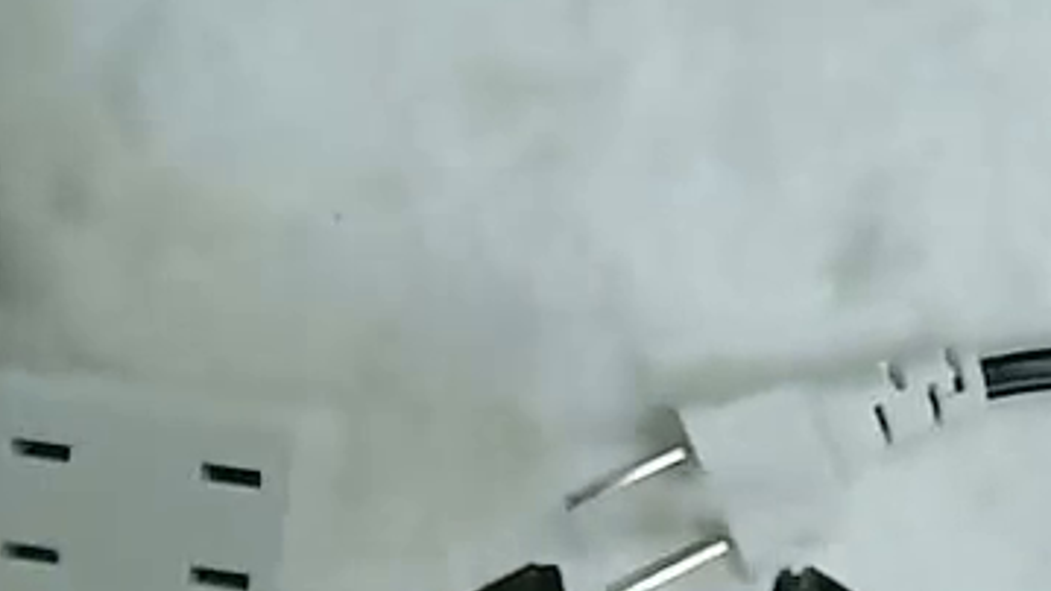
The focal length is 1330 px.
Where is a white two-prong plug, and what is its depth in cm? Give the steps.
Pixel: (783, 449)
Opposite edges: (762, 391), (799, 548)
Size in the image = sqrt((799 - 762)^2 + (548 - 391)^2) = 161 px
True size: about 2.0 cm
Depth = focal length * true size / size in the image = 1330 * 2.0 / 161 = 16.5 cm
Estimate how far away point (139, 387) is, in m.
0.165
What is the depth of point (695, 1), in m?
0.160
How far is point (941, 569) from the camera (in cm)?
16.4
